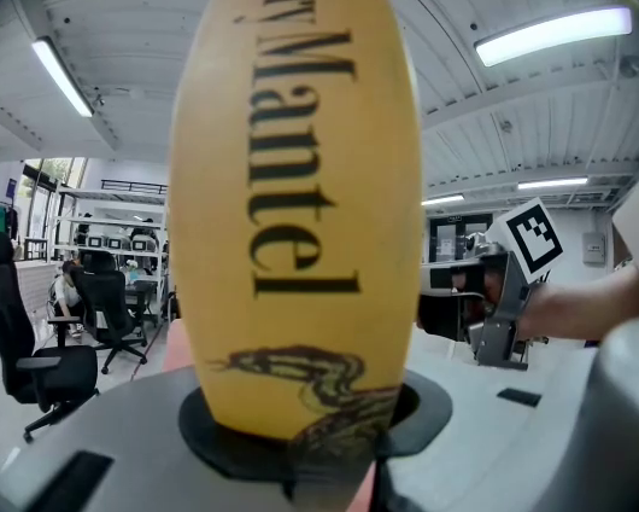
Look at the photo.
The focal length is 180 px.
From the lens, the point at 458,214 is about 183.3in away.
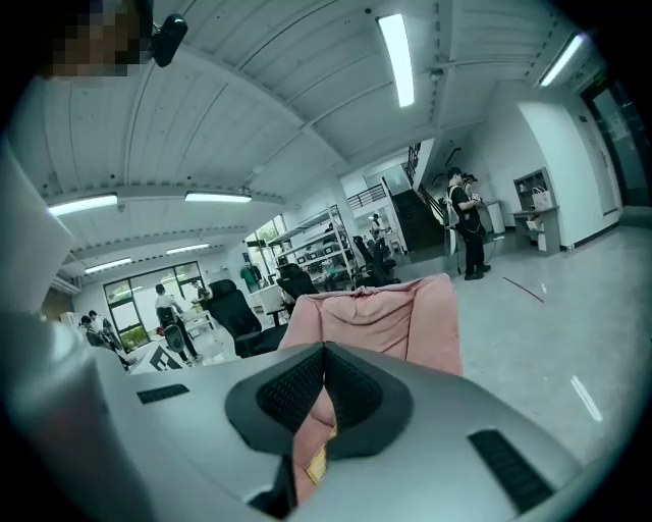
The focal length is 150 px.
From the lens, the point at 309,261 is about 132.1in away.
